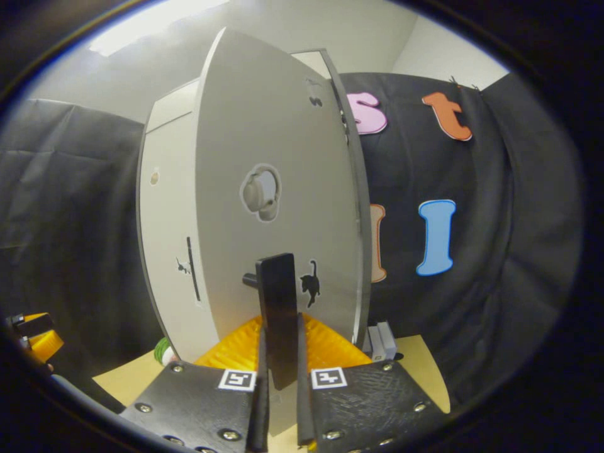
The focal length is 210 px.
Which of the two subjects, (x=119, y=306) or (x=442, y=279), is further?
(x=442, y=279)

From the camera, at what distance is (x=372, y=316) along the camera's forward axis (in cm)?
73.6

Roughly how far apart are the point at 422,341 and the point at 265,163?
970 millimetres

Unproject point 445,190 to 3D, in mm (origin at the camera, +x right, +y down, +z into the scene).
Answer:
(527, -151, 592)

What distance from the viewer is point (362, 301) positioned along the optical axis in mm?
276

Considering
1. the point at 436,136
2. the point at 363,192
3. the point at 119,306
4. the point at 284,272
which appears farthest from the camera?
the point at 436,136

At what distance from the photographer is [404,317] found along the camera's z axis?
2.277 ft

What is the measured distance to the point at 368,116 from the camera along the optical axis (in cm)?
64.1

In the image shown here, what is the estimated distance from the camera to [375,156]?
2.166 ft

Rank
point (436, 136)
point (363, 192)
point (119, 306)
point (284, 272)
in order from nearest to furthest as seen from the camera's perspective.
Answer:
point (284, 272) → point (363, 192) → point (119, 306) → point (436, 136)

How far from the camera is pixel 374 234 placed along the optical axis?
701 millimetres

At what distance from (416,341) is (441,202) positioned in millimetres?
661

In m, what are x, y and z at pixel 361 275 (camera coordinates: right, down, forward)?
(0.087, 0.080, 0.276)

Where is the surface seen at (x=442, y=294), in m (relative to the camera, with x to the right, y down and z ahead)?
(0.584, 0.305, 0.633)

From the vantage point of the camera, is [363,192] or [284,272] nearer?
[284,272]

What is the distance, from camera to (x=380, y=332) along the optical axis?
19.17 inches

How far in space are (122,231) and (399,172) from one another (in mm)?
973

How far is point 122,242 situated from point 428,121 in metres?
1.201

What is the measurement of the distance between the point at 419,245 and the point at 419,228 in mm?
71

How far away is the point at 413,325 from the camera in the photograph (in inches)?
26.96

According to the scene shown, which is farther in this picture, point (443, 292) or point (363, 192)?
point (443, 292)

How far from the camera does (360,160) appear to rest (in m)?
0.268

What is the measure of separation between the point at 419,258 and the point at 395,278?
12.7 cm
